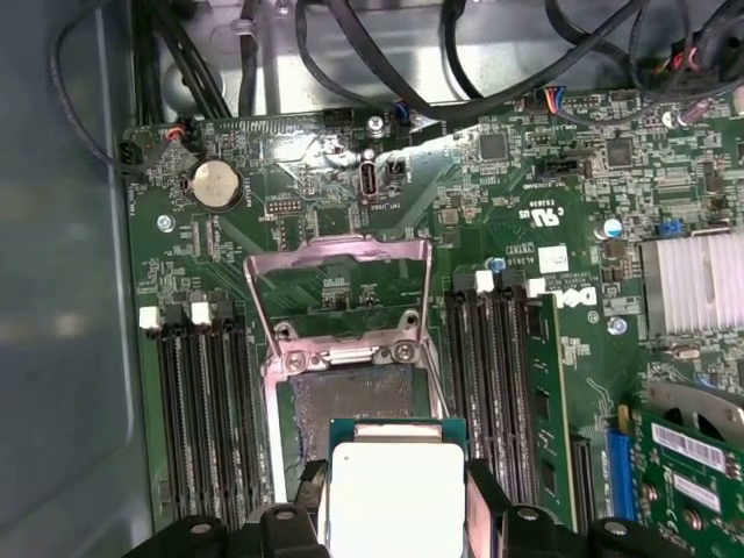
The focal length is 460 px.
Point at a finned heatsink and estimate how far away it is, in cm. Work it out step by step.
Location: (691, 284)
Opposite edges: (692, 238), (699, 330)
Size in the image = sqrt((699 - 692)^2 + (330 - 238)^2) = 92 px
True size: about 4.1 cm
Depth = focal length * true size / size in the image = 460 * 4.1 / 92 = 20.5 cm
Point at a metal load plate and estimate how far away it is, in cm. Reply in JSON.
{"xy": [337, 284], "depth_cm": 20.3}
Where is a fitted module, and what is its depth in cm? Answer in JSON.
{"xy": [542, 395], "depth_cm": 18.8}
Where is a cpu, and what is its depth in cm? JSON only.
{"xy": [395, 494], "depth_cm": 14.7}
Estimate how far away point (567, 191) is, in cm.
20.8
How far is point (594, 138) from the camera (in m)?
0.209
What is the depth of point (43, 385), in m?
0.139
